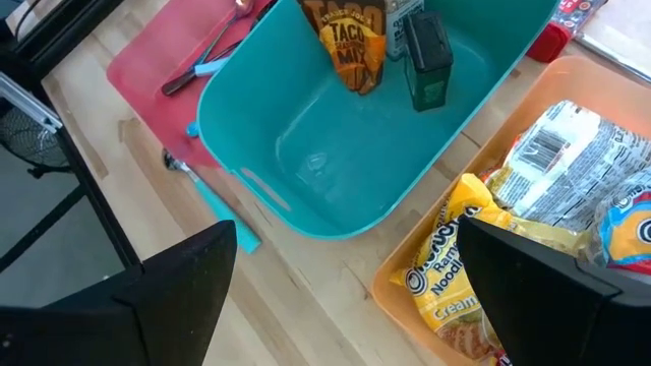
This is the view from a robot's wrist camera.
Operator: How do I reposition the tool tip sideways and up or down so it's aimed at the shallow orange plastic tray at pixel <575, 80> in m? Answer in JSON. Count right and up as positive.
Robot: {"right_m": 0.196, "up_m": 0.038}
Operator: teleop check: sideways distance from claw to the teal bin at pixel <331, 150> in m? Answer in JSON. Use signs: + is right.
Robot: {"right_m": -0.003}
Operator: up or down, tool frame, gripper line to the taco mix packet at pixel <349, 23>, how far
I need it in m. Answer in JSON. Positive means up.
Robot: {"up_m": 0.084}
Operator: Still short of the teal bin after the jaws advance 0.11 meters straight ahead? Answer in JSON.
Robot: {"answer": true}
